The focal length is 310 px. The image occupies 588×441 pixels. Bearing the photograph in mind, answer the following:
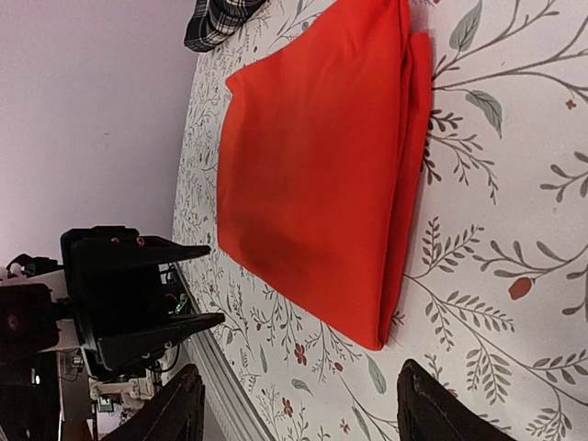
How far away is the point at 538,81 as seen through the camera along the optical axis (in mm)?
92

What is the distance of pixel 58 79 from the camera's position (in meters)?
0.567

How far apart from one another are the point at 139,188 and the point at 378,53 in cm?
74.6

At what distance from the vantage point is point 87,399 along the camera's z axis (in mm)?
891

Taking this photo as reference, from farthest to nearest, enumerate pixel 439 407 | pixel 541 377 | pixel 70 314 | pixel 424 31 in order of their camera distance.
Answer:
1. pixel 70 314
2. pixel 424 31
3. pixel 541 377
4. pixel 439 407

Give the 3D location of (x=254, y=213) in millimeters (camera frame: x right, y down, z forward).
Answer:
(-33, -4, 253)

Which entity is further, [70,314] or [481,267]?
[70,314]

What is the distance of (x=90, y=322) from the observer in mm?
151

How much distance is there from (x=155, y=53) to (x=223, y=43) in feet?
1.050

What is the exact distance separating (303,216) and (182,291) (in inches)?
19.76

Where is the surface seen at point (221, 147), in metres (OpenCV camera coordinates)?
(-0.082, -0.080, 0.338)

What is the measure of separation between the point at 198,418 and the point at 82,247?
126 mm

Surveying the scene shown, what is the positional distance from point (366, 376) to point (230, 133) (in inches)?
10.23

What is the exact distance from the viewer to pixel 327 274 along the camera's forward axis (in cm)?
17.7

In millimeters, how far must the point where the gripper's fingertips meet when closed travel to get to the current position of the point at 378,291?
68

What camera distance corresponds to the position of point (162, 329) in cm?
16.5

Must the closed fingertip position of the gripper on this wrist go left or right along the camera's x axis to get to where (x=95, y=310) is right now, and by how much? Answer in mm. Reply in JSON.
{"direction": "left", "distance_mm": 120}

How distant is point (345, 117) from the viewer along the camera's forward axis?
164 millimetres

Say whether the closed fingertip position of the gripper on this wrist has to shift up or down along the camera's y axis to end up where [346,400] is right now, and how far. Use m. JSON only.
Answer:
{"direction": "down", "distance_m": 0.068}

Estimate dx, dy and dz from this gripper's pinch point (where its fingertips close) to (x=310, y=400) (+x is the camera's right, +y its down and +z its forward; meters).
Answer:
(0.010, 0.089, 0.123)

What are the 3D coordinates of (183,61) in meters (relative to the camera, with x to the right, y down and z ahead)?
(-0.295, -0.414, 0.718)

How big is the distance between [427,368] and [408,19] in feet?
0.586

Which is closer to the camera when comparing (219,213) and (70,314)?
(70,314)

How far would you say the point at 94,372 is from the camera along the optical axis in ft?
0.527

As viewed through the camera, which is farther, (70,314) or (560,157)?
(70,314)

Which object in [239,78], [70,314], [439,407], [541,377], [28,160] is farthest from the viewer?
[28,160]

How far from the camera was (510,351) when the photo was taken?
0.326 ft
